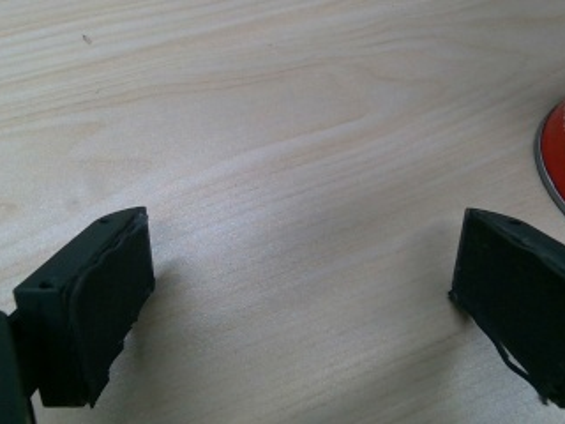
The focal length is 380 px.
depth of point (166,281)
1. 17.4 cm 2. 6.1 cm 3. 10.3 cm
3.
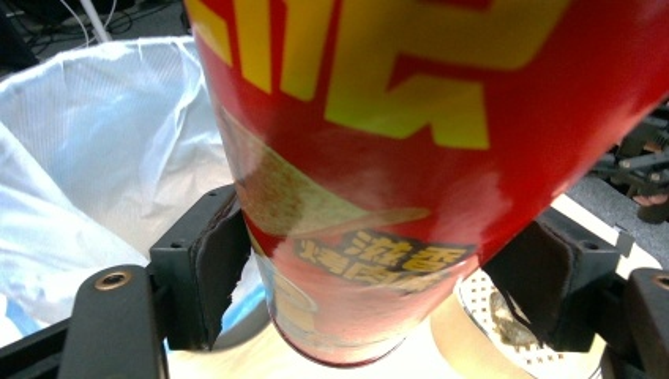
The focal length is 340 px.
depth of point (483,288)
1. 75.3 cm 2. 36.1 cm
2.
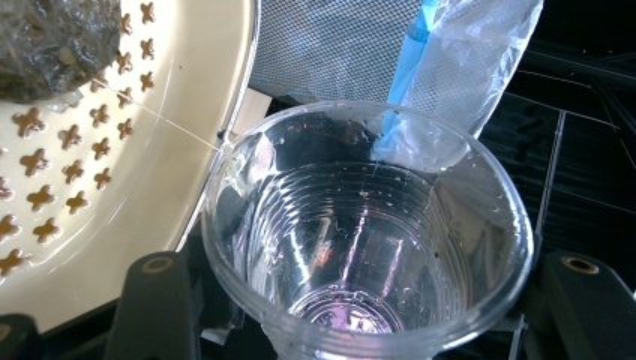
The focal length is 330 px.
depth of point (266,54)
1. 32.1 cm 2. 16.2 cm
1.
